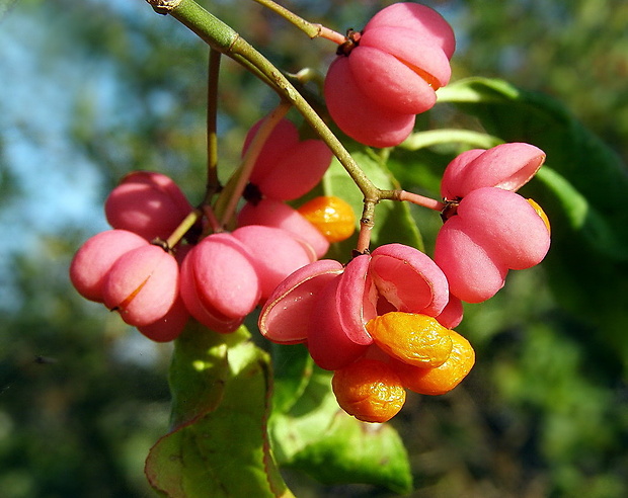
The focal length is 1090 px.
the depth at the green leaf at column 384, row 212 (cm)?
10.9 centimeters.
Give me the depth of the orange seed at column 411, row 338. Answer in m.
0.084 meters.
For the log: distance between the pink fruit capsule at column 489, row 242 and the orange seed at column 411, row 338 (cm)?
1.0 centimeters.
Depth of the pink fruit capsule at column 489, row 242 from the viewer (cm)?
8.7 centimeters.
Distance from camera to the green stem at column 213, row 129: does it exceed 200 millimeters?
No.
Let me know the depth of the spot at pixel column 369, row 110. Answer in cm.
9.8 centimeters.
